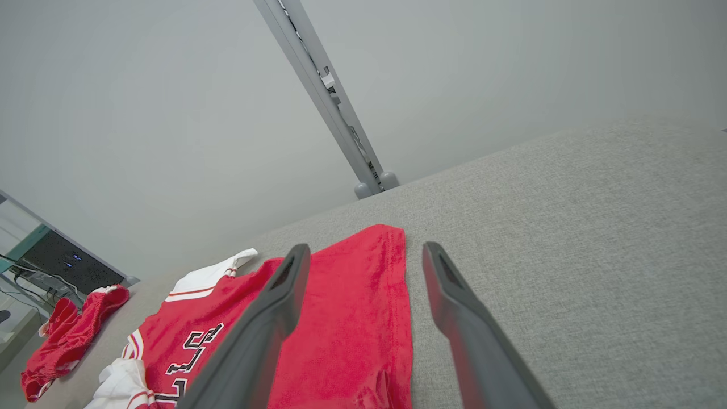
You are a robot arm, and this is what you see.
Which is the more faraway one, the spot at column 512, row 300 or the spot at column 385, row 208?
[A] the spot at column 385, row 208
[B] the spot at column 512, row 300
A

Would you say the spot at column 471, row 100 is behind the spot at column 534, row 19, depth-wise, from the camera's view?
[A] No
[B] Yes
B

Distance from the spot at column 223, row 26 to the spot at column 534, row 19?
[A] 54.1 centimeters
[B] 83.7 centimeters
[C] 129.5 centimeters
A

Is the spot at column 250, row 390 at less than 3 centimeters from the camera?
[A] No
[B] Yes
A

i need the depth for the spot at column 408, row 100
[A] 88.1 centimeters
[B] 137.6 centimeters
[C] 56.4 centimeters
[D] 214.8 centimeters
C

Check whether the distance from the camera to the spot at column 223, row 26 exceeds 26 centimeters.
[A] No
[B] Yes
B

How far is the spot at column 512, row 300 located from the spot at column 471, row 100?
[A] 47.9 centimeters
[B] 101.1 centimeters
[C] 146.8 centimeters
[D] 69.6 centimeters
A

